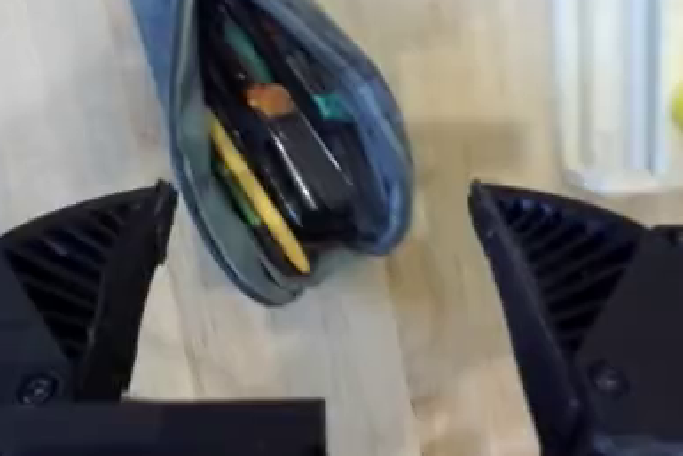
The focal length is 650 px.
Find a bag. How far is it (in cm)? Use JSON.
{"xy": [288, 146], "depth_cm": 36.8}
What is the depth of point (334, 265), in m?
0.407
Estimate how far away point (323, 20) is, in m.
0.318
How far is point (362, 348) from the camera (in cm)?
42.5
